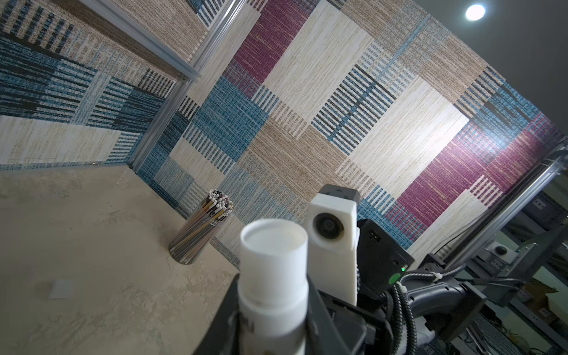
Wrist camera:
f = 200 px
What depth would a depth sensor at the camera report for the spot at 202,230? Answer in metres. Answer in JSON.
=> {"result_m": 0.512}
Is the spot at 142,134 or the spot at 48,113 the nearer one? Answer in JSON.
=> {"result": "spot at 48,113"}
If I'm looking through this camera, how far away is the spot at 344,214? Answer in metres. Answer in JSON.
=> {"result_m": 0.138}
